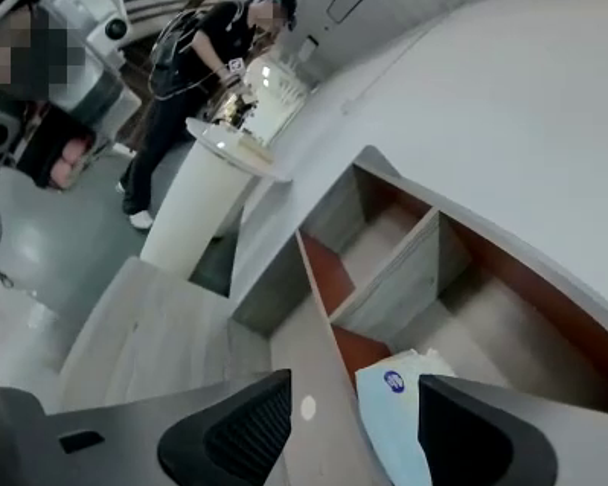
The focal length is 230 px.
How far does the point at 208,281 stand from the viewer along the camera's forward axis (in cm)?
116.6

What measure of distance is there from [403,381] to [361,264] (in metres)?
0.328

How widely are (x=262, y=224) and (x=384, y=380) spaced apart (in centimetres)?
111.0

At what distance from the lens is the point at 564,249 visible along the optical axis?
0.563ft

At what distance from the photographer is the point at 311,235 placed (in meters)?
0.546

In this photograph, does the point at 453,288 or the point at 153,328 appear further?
the point at 153,328

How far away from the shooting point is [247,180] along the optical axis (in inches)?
37.50

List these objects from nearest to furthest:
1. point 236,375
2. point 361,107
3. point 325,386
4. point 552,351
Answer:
point 552,351, point 325,386, point 236,375, point 361,107

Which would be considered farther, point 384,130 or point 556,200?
point 384,130

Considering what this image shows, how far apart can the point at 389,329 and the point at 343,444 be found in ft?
0.688

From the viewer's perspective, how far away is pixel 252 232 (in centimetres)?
132.6

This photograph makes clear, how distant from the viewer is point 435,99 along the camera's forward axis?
1.871 ft

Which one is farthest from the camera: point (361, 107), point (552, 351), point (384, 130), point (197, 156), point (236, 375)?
point (361, 107)

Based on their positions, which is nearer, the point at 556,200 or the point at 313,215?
the point at 556,200

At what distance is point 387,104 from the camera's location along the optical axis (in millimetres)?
819

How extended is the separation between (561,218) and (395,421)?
326 mm

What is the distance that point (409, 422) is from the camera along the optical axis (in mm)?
128

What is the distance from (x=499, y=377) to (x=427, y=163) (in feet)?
1.470

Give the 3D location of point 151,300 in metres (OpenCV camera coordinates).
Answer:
(-0.349, 0.124, 0.484)

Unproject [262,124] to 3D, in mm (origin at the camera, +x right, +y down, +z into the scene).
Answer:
(-736, -1988, 3724)

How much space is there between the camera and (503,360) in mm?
187

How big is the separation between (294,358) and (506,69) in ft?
3.012

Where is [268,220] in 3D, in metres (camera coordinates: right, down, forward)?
(-0.179, -0.116, 1.187)
